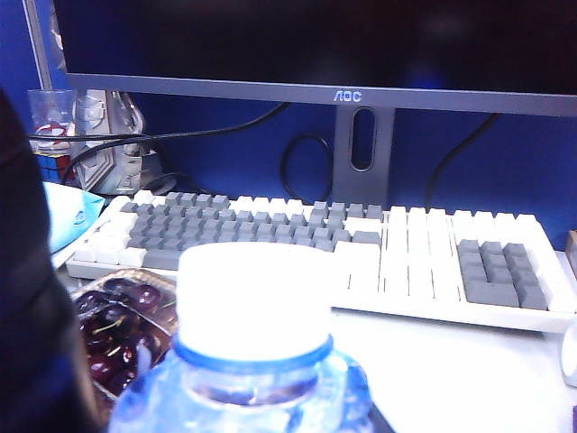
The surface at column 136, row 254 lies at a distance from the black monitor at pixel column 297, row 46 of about 9.3 in.
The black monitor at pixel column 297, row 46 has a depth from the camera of 13.8 in.
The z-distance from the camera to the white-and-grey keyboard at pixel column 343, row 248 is 15.0 in.
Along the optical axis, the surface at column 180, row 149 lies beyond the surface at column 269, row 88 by 8.3 in.
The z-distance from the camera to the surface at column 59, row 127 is 22.2 in.
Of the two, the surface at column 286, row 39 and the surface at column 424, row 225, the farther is the surface at column 424, row 225.
